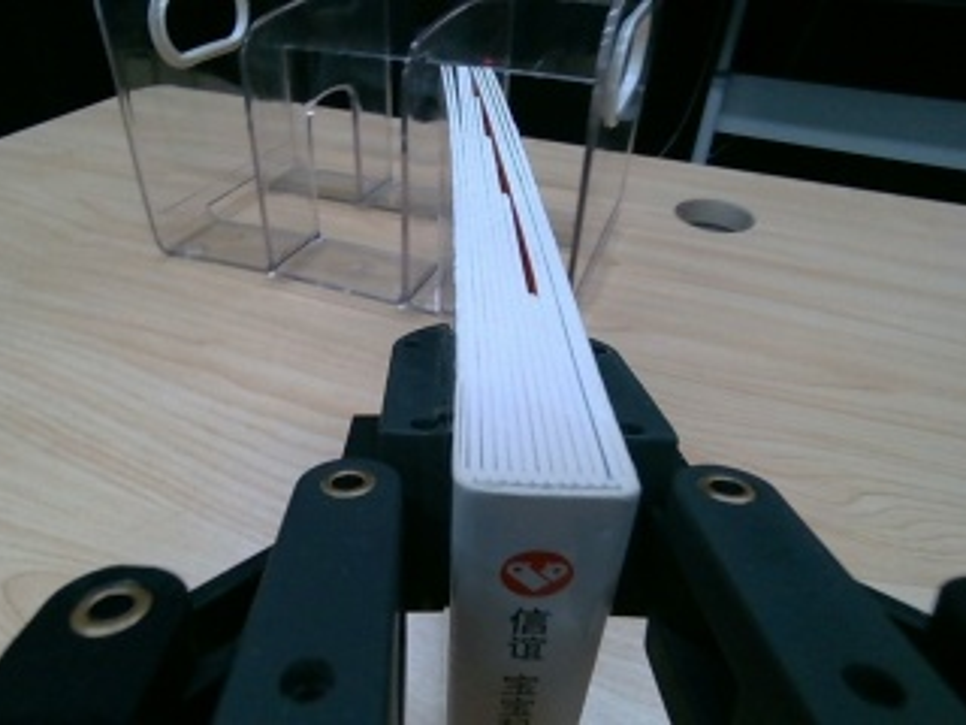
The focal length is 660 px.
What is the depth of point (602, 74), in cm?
24.0
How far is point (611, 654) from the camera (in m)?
0.193
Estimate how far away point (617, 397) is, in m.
0.088
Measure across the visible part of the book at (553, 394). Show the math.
Actual size ≈ 1.9 cm
Opposite edges: (454, 396), (608, 394)
Size in the image = √((608 - 454)² + (396 - 394)²) = 154 px
